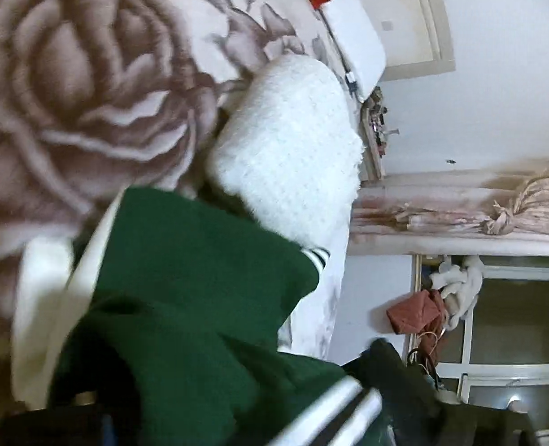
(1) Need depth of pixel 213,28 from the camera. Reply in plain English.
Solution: 28.4 cm from the camera.
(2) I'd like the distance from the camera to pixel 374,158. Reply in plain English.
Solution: Depth: 139.6 cm.
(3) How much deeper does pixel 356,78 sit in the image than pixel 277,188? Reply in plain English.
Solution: Around 64.4 cm, I think.
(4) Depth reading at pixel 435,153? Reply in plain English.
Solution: Somewhere near 160.7 cm.
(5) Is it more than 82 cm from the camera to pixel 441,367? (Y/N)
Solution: Y
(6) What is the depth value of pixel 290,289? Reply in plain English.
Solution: Pixel 290,289 sits about 27.2 cm away.
